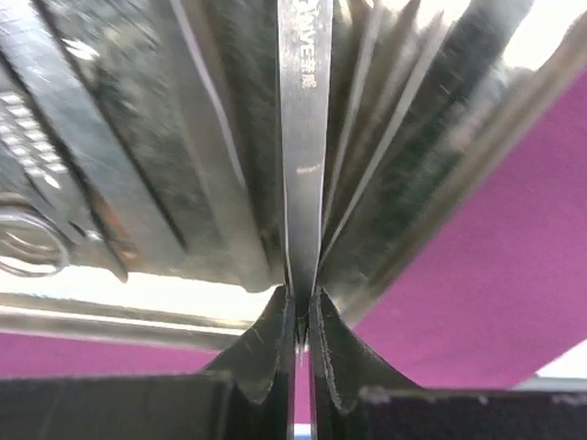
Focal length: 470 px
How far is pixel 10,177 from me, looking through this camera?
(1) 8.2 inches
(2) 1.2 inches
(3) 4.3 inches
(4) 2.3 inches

3

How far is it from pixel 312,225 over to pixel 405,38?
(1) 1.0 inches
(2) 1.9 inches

2

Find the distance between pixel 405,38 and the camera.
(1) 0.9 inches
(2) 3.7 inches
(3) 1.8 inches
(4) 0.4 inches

2

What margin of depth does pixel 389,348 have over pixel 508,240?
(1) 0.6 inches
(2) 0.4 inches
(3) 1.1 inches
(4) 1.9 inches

4

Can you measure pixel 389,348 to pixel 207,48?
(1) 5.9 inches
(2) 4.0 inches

1

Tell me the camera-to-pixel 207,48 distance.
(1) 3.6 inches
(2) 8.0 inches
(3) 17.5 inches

1

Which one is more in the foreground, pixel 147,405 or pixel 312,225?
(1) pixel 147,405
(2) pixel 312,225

1

